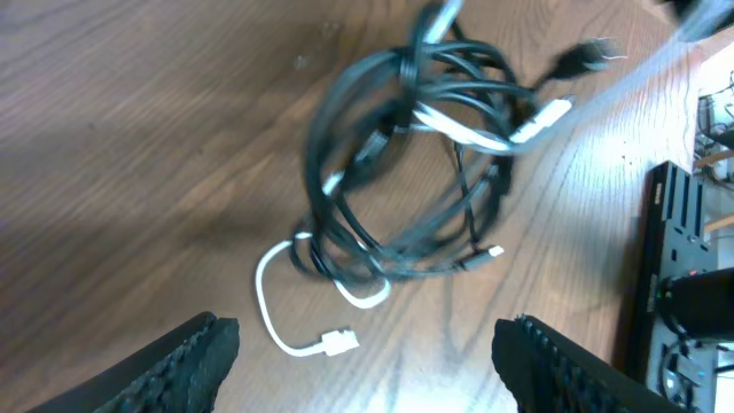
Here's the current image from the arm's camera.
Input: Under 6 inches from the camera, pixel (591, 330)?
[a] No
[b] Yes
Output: a
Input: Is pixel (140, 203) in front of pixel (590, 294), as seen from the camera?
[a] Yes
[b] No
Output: a
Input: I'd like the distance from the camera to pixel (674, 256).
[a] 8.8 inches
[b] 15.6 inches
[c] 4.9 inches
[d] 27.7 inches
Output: b
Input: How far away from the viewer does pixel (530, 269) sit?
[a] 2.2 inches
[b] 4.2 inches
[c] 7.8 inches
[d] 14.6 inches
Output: d
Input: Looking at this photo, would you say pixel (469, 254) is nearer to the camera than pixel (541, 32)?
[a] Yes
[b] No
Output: a
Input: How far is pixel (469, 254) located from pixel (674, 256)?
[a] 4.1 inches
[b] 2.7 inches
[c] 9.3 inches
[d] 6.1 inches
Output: c
